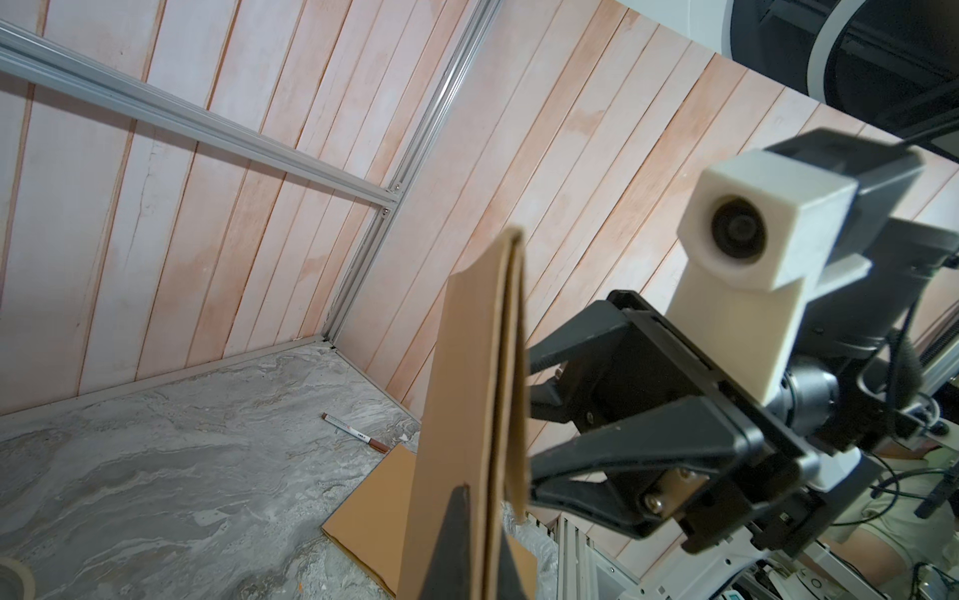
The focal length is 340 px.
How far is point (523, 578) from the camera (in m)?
0.584
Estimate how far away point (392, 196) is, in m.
0.783
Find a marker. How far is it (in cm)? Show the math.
Position in the image: (334, 421)
Opposite edges: (321, 415), (388, 451)
Size in the image = sqrt((388 - 321)**2 + (451 - 415)**2) = 76 px
True size ~ 14.1 cm
Depth = focal length * true size / size in the image = 340 * 14.1 / 76 = 63.1 cm
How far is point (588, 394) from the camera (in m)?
0.170
